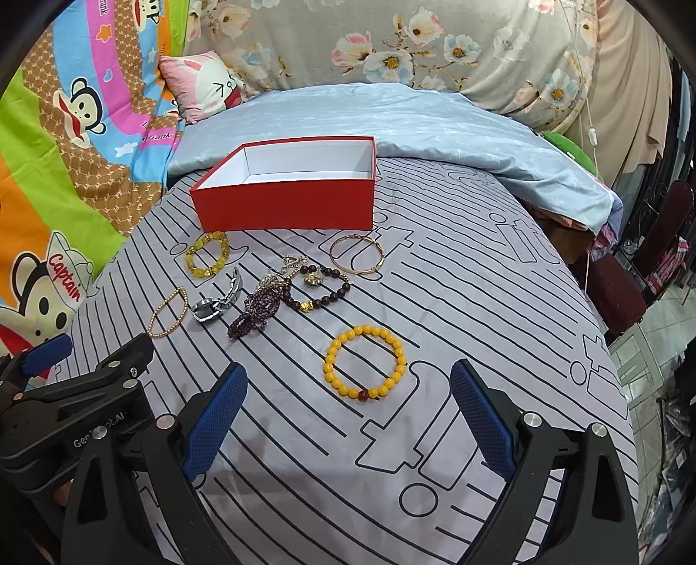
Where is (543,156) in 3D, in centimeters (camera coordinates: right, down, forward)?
(55.2, -38.7, 54.6)

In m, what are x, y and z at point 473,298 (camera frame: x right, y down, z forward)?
(0.119, 0.006, 0.242)

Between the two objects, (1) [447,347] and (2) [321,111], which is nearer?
(1) [447,347]

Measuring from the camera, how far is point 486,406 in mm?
77

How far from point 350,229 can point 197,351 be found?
0.696 feet

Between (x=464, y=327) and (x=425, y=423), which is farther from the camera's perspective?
(x=464, y=327)

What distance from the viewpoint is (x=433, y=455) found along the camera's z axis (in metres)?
0.15

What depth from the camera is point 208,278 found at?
266 millimetres

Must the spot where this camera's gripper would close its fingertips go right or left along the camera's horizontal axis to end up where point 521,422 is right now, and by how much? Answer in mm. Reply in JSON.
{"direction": "right", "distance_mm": 52}

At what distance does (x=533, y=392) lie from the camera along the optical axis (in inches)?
6.87

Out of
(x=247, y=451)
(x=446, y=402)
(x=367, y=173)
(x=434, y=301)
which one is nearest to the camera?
(x=247, y=451)

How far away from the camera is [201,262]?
0.928 feet

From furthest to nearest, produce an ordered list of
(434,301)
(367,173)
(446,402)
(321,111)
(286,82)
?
(286,82), (321,111), (367,173), (434,301), (446,402)

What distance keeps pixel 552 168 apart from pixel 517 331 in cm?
56.3

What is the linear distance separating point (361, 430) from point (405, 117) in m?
0.75

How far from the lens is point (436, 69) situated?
0.84 m

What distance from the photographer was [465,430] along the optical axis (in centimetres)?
16.2

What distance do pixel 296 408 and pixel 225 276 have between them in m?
0.16

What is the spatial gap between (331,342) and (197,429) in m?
0.15

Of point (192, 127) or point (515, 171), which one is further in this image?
point (192, 127)

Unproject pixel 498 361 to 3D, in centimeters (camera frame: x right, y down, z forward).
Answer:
(12.5, 5.8, 19.7)

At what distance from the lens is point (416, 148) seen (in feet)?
1.48

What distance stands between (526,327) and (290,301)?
0.735 feet

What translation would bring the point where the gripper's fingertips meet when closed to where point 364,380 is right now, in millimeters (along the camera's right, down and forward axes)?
(10, 29, 65)

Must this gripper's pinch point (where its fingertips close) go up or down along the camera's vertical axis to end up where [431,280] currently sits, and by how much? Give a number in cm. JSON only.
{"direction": "up", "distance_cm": 4.8}

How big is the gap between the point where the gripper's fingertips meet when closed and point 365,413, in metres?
0.07

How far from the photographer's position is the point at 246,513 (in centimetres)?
12.3
